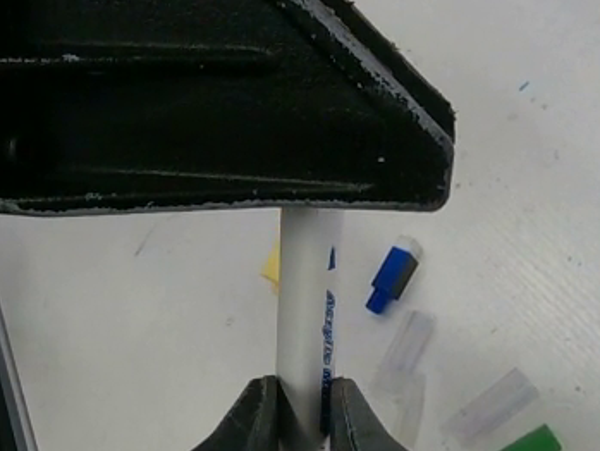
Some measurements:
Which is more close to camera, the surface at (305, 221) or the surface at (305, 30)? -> the surface at (305, 30)
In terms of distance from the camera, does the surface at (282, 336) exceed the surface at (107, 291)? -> no
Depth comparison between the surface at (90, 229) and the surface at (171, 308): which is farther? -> The surface at (90, 229), I'd say.
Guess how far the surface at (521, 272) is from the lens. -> About 30.9 centimeters from the camera.
